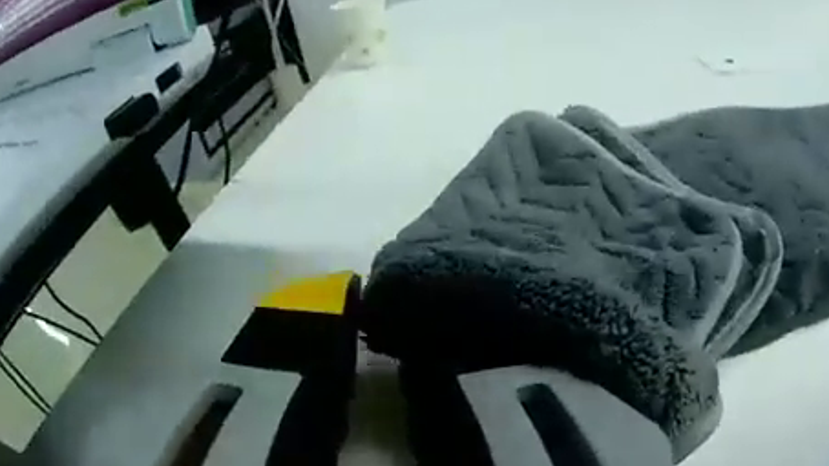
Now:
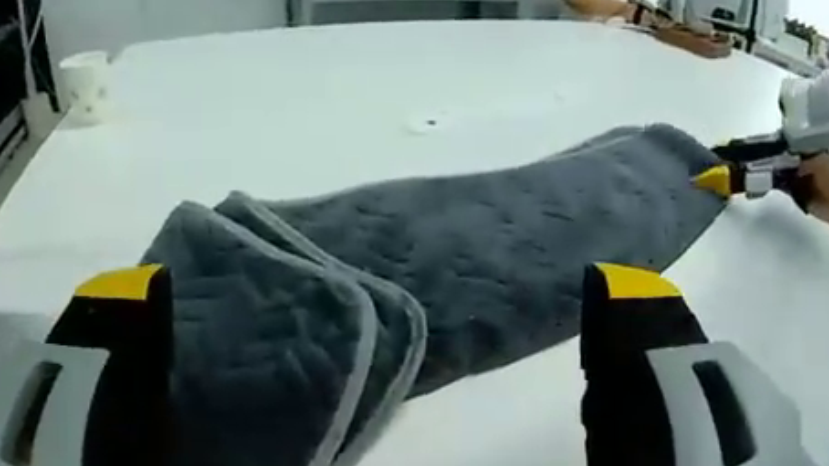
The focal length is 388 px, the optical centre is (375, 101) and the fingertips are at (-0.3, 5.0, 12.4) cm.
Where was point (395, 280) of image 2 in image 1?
[744, 205]
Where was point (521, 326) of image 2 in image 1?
out of view
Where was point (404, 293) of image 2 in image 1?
[758, 213]
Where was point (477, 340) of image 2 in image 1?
[819, 277]
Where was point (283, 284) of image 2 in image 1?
[641, 199]
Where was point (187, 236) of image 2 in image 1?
[533, 139]
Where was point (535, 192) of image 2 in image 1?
out of view
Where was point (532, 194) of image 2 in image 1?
out of view
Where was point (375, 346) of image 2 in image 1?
[741, 258]
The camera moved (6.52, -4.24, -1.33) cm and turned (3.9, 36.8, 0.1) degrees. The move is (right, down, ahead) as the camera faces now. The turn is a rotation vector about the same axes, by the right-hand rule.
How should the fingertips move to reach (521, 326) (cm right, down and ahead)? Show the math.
In image 1: out of view, so can't triangulate
Estimated depth ≈ 18.4 cm
Right of the camera ≈ 8.4 cm
Down from the camera ≈ 12.8 cm
Offset = (right, down, depth) − fingertips = (8.4, 12.8, 18.4) − (-0.3, 5.0, 12.4) = (8.7, 7.8, 6.0) cm
Is that point where the fingertips would close? no
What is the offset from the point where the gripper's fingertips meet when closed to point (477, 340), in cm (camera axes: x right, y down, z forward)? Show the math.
In image 1: (819, 277)
Lens distortion: too large to triangulate
Estimated depth ≈ 17.5 cm
Right of the camera ≈ 5.5 cm
Down from the camera ≈ 12.9 cm
Offset = (right, down, depth) − fingertips = (5.5, 12.9, 17.5) − (-0.3, 5.0, 12.4) = (5.8, 7.9, 5.1) cm
Is that point where the fingertips would close? no
